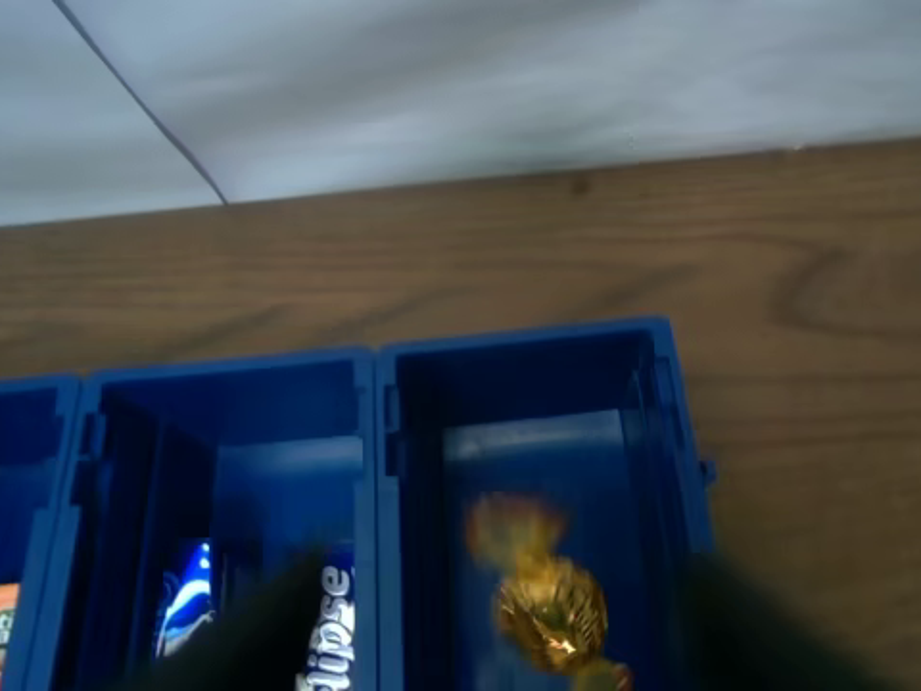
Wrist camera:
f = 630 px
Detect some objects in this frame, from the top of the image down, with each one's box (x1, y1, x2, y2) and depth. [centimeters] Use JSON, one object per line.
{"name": "blue plastic bin", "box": [376, 319, 712, 691], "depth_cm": 27.5}
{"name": "blue plastic bin", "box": [44, 349, 378, 691], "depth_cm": 27.4}

